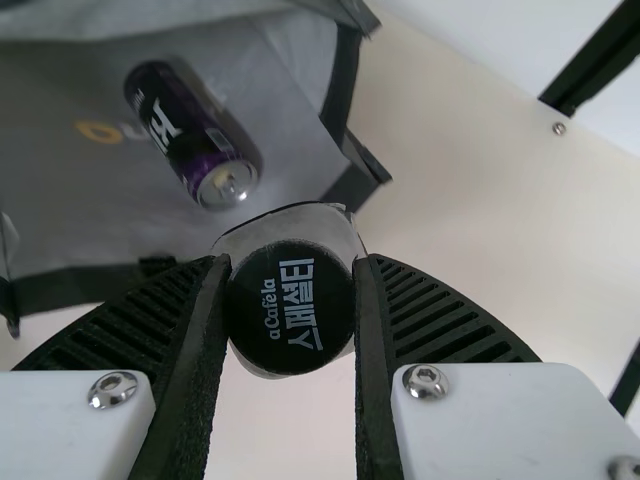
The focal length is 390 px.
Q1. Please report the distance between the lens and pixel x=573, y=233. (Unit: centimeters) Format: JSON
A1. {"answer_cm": 38}

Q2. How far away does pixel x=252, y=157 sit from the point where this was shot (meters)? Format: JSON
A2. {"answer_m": 0.35}

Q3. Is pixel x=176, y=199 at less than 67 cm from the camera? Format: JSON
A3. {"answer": true}

